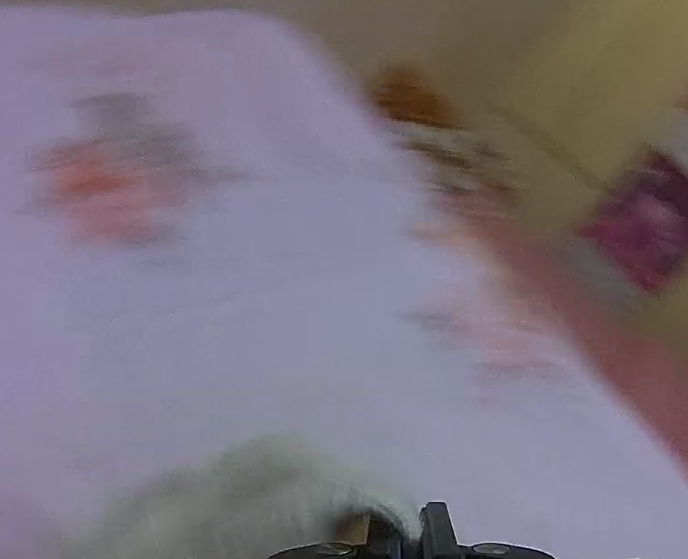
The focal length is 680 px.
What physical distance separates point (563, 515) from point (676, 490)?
14.4 cm

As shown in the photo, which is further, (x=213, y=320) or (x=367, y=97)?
(x=367, y=97)

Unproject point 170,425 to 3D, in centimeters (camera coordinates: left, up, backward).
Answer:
(5.5, -4.5, -20.6)

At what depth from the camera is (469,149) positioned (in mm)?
1899

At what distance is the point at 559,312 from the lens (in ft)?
5.272

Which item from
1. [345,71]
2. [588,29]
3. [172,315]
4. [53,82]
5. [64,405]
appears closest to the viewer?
[64,405]

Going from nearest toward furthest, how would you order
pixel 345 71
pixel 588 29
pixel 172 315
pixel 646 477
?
pixel 172 315, pixel 646 477, pixel 345 71, pixel 588 29

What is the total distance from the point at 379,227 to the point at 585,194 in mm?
2276

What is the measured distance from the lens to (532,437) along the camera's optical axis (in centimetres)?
33.0

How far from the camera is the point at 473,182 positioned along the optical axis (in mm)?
1925

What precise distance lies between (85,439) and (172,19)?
0.310 meters

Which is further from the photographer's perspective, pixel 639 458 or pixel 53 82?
pixel 639 458

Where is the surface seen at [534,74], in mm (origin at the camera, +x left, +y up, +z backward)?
(-725, 816, -2496)

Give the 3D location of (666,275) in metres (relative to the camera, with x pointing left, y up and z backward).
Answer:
(-1.206, 0.035, -2.346)

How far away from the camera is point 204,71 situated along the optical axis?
0.386m

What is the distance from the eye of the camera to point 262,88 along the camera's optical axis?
416 millimetres

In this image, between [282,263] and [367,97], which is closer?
[282,263]

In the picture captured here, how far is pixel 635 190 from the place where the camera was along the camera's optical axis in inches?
93.31

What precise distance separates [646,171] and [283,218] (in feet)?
7.673

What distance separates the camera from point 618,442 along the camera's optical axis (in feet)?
1.262

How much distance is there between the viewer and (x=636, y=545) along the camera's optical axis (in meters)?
0.308

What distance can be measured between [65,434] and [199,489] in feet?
0.143

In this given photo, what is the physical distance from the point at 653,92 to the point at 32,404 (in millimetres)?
2554
